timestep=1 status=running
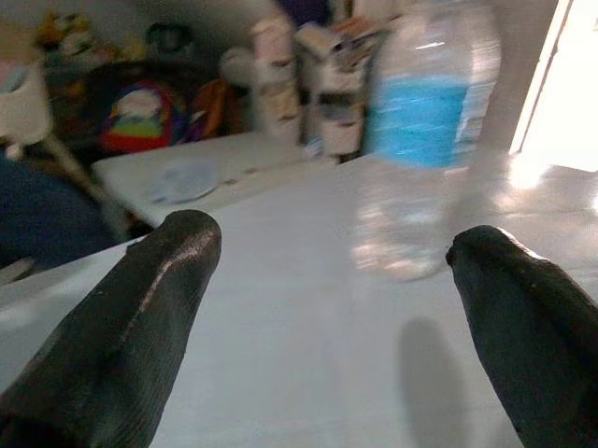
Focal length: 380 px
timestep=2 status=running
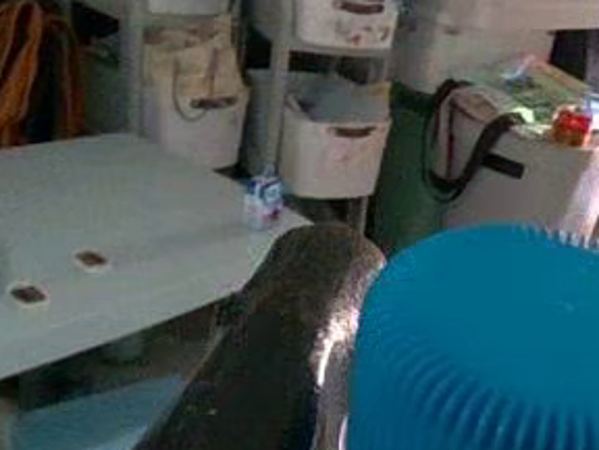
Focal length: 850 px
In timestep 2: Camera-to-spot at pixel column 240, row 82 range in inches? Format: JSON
{"value_in": 60}

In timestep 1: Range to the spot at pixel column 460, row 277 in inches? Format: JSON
{"value_in": 4}

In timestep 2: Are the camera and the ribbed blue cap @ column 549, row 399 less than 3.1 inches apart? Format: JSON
{"value": true}

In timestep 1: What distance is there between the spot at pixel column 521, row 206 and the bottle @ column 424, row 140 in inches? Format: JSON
{"value_in": 11}

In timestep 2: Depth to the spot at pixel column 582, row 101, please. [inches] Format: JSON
{"value_in": 62}

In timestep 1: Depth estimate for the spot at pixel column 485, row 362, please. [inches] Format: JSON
{"value_in": 3}

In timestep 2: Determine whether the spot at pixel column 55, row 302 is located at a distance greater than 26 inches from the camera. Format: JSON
{"value": true}

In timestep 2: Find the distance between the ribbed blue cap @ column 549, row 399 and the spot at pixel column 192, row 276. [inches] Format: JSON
{"value_in": 38}

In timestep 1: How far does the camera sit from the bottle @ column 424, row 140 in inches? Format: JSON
{"value_in": 9}

